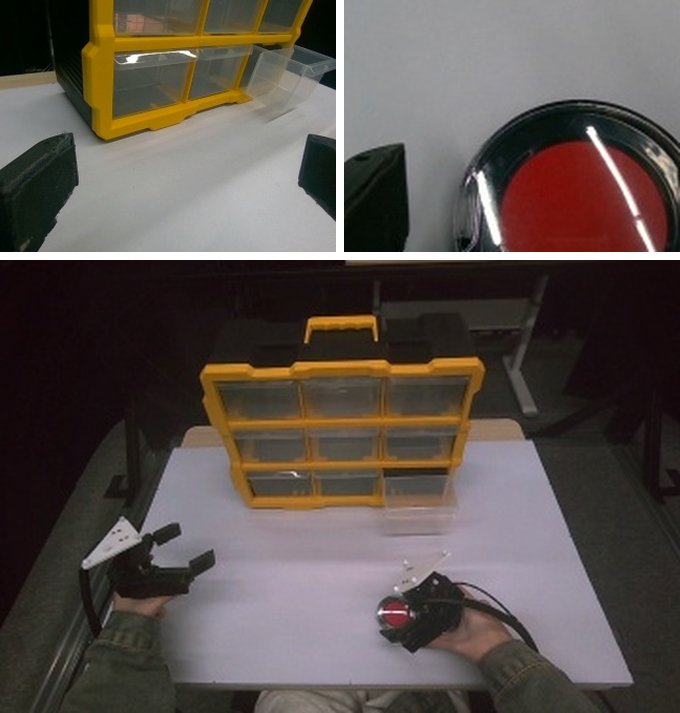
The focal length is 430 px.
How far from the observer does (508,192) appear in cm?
10.6

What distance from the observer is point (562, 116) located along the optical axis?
4.43 inches

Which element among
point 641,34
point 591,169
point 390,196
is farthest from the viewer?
point 641,34

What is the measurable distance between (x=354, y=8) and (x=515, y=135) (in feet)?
0.24

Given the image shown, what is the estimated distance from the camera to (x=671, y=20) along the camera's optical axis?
130 mm

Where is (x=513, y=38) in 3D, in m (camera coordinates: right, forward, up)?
(0.000, 0.132, 0.027)

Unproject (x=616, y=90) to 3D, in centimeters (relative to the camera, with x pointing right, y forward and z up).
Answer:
(3.0, 12.2, 1.0)

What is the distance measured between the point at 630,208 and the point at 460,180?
0.149ft

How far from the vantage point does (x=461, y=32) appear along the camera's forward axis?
13.5 cm

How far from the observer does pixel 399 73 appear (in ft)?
0.43

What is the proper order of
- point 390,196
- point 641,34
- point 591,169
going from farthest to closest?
point 641,34 → point 591,169 → point 390,196

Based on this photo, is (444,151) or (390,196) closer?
(390,196)

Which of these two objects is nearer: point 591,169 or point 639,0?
point 591,169

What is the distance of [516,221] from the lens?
10.4cm

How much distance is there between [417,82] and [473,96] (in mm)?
18

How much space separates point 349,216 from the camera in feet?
0.22

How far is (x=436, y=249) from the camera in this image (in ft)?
0.36

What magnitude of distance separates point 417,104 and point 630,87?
0.06m

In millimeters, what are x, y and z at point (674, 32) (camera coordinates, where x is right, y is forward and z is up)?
(50, 128, 29)

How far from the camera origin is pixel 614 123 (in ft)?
0.36

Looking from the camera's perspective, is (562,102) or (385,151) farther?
(562,102)
